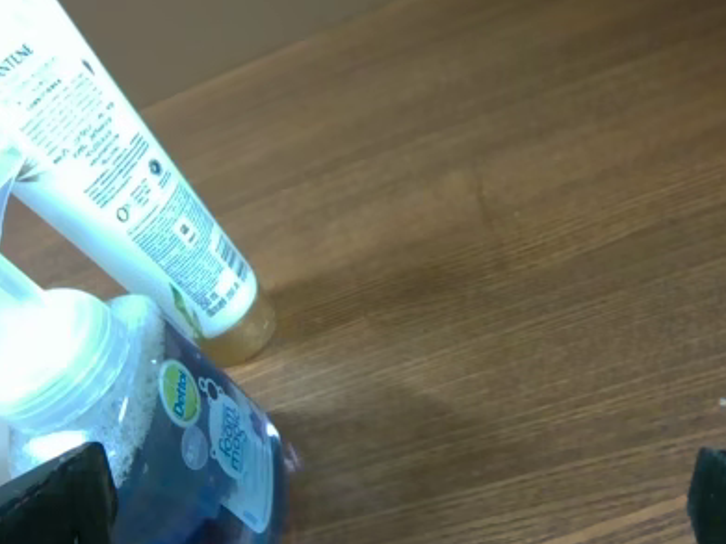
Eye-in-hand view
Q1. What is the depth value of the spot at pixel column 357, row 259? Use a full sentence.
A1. The distance from the camera to the spot at pixel column 357, row 259 is 345 millimetres.

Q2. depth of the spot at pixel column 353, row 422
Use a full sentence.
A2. The camera is separated from the spot at pixel column 353, row 422 by 274 millimetres.

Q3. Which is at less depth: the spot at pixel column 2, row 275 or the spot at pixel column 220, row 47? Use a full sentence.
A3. Of the spot at pixel column 2, row 275 and the spot at pixel column 220, row 47, the one in front from the camera's view is the spot at pixel column 2, row 275.

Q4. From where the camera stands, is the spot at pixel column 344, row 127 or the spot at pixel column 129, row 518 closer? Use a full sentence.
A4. Weighing the spot at pixel column 344, row 127 against the spot at pixel column 129, row 518 for camera distance, the nearer is the spot at pixel column 129, row 518.

